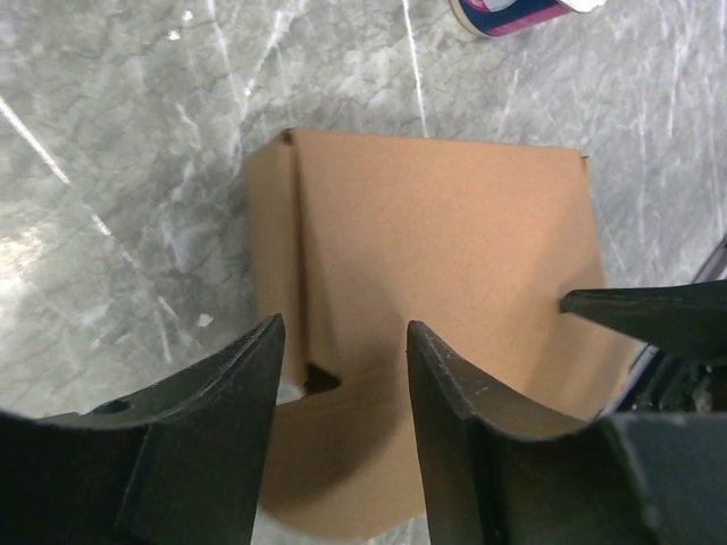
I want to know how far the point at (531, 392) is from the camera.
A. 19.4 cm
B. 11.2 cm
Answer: A.
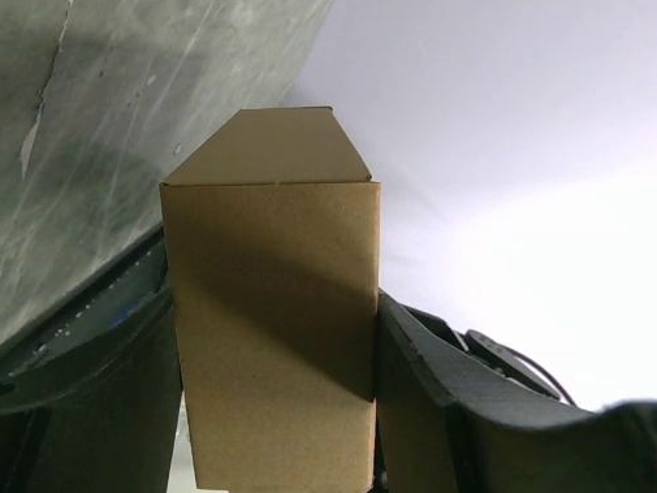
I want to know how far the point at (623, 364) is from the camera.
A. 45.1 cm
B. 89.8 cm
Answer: B.
